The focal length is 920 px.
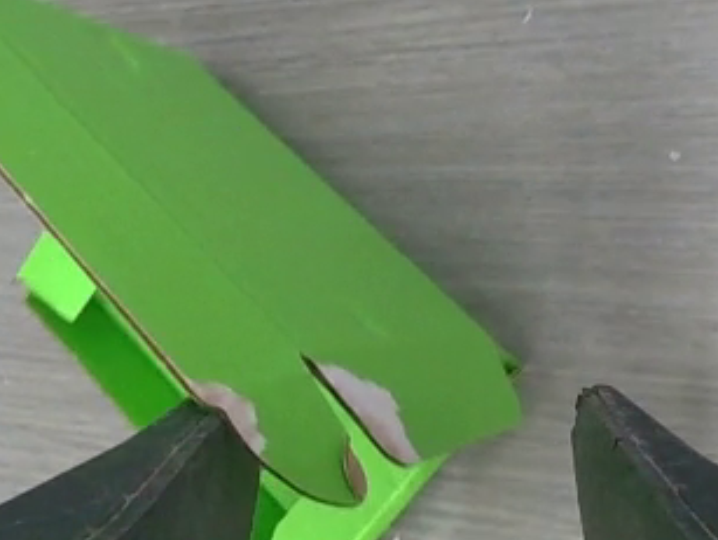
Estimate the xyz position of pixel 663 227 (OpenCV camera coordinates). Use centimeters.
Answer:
(7.3, -1.0, 21.4)

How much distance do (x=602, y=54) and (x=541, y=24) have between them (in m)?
0.018

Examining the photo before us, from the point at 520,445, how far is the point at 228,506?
0.114 m

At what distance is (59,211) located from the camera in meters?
0.142

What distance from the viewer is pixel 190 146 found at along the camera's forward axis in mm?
197

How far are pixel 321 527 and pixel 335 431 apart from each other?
0.276ft

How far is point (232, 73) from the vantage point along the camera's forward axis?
275mm

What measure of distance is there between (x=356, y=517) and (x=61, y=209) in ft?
0.357

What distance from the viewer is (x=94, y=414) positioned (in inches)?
11.45

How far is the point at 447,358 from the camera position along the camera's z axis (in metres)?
0.194

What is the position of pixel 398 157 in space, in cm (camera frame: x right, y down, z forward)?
(1.1, -3.0, 24.8)

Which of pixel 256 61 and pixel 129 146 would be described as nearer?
pixel 129 146

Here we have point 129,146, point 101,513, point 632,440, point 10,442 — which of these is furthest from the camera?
point 10,442

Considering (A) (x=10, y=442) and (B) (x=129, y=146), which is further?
(A) (x=10, y=442)

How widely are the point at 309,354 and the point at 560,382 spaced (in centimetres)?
9.1

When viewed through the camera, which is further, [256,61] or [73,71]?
[256,61]

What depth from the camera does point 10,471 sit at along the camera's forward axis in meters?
0.306

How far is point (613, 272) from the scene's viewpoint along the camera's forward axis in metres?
0.218

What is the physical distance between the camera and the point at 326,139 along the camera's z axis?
25.9 centimetres

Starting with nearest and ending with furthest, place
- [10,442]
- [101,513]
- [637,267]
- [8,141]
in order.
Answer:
[101,513] < [8,141] < [637,267] < [10,442]

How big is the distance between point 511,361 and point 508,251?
2.8 centimetres

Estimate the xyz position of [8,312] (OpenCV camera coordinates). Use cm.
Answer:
(-11.5, 1.4, 31.1)

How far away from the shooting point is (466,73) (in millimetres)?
241
